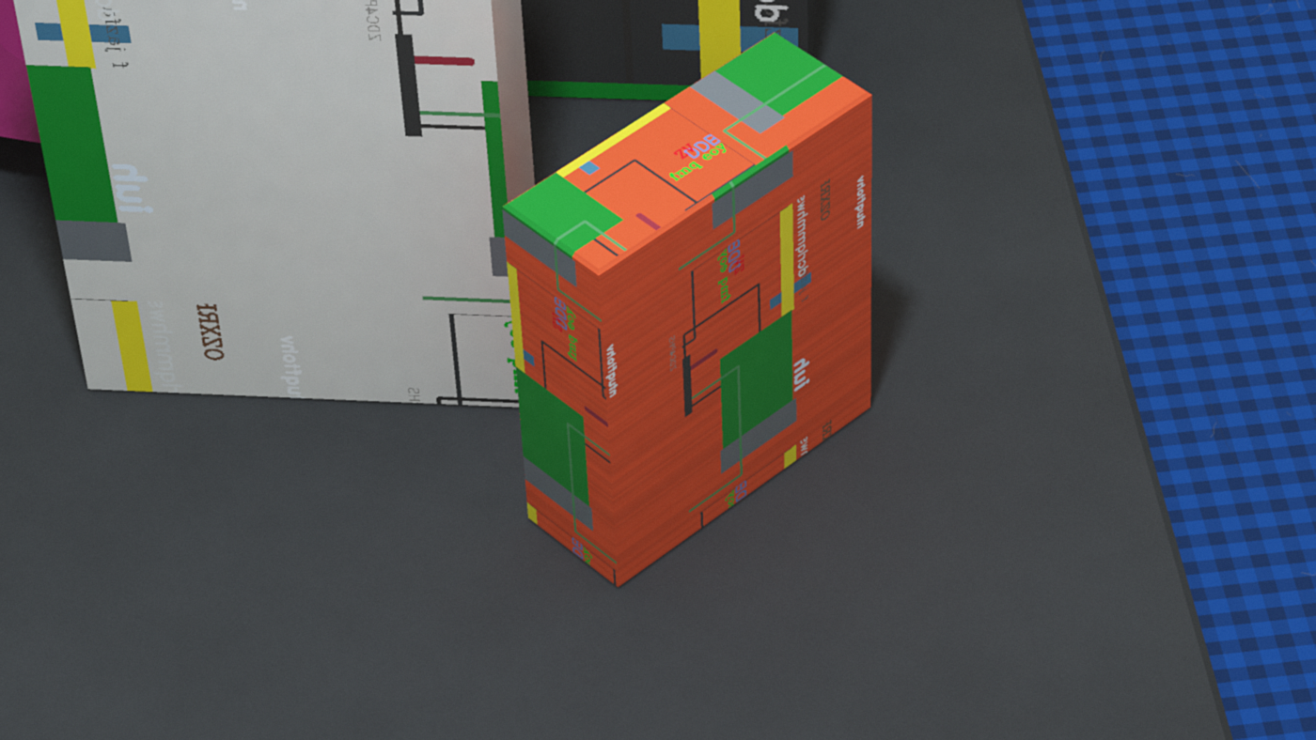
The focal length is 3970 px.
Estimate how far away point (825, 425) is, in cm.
84.5
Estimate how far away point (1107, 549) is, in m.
0.823
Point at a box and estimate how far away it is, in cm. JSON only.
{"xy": [693, 304], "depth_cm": 78.5}
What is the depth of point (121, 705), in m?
0.802
